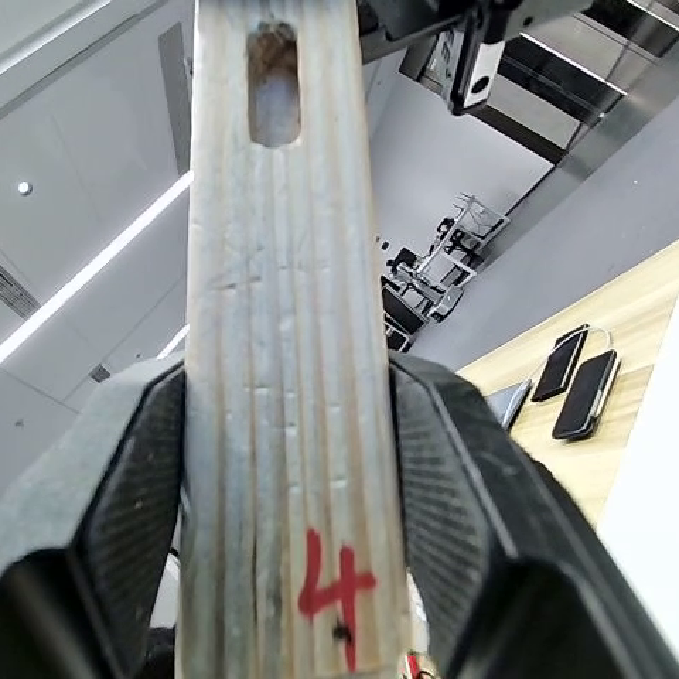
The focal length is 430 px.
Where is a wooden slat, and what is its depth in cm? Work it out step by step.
Pixel: (289, 453)
Endpoints: (187, 339), (384, 339)
Size in the image = 384 - 187 = 197 px
Real size ≈ 3.8 cm
Depth = focal length · real size / size in the image = 430 · 3.8 / 197 = 8.3 cm
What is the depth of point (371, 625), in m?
0.072
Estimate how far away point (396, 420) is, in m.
0.080
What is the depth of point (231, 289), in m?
0.084
